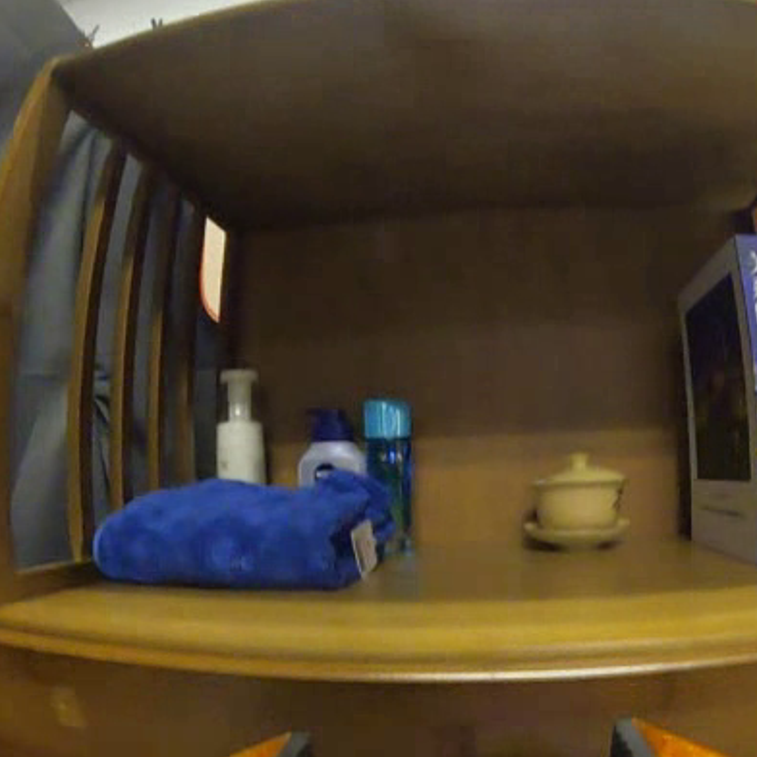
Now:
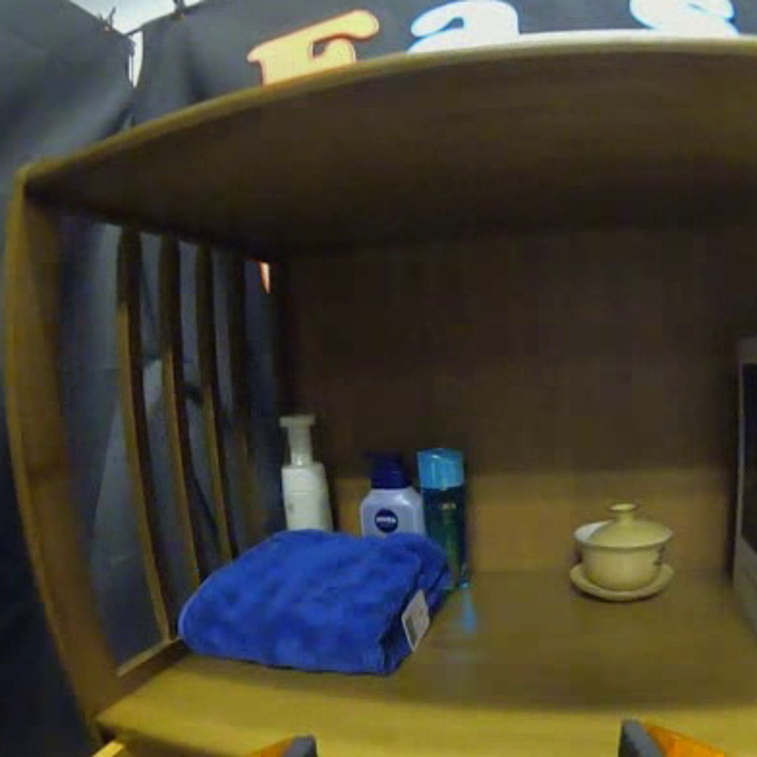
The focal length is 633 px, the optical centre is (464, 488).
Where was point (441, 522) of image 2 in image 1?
[385, 473]
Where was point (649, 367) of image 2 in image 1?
[592, 332]
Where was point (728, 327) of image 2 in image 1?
[668, 293]
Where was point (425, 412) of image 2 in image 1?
[369, 379]
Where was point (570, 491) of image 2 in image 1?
[518, 452]
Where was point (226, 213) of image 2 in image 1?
[205, 149]
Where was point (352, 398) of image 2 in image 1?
[295, 366]
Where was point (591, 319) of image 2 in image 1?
[535, 288]
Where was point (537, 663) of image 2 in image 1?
[503, 579]
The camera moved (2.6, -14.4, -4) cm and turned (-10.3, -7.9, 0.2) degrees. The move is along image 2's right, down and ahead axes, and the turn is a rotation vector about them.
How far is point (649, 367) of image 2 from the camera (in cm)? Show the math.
Same point in image 1: (592, 332)
Lens distortion: too large to triangulate
Estimated depth ≈ 55.9 cm
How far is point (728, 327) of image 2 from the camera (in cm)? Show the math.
Same point in image 1: (668, 293)
Lens distortion: too large to triangulate
Estimated depth ≈ 53.3 cm
